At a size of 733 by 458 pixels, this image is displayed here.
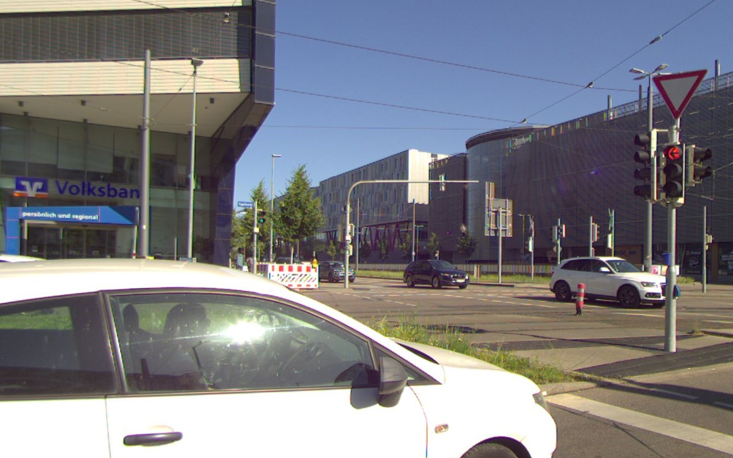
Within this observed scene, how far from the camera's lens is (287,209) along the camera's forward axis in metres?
36.2

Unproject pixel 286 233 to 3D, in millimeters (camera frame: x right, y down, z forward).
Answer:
(-5046, 299, 36106)

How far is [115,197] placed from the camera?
3623 centimetres

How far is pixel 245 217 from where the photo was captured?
148ft

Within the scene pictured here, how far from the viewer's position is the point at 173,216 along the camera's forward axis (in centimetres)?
3352

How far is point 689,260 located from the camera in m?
67.3

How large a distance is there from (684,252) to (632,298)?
57.1 m

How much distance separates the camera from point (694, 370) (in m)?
7.04

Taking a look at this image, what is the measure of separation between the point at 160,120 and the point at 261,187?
48.7 ft

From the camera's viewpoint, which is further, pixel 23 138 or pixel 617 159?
pixel 617 159

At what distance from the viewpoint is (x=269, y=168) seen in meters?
41.1

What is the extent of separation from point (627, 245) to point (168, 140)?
63.7 metres

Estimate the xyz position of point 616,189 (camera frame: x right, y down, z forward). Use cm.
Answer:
(3529, -534, 7760)

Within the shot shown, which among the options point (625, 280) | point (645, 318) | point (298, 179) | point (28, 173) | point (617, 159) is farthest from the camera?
point (617, 159)

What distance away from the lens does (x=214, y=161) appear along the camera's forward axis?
31.9 metres

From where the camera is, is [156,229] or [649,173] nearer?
[649,173]

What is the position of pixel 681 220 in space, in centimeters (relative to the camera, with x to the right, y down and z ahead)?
(3934, -105, 6799)

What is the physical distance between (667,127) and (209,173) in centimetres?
3376

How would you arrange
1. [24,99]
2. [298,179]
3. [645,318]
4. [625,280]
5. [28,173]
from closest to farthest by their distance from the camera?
[645,318], [625,280], [24,99], [28,173], [298,179]

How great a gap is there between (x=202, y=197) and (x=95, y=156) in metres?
6.03

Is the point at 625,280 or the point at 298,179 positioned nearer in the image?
the point at 625,280

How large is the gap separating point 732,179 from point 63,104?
2586 inches

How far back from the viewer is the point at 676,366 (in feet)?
23.6
